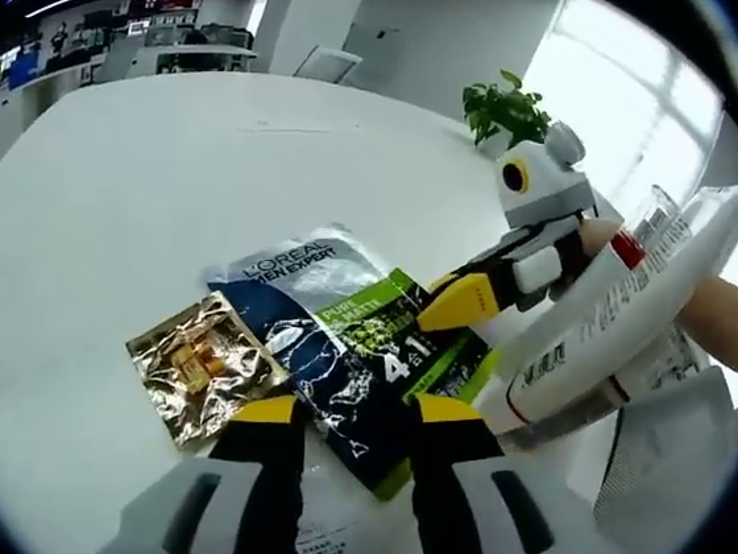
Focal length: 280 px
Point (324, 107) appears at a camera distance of 53.0 cm.
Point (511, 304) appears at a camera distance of 16.0 cm.
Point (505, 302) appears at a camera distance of 15.9 cm.
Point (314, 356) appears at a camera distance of 13.2 cm.
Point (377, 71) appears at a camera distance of 251.7 cm.
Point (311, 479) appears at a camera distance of 9.8 cm.
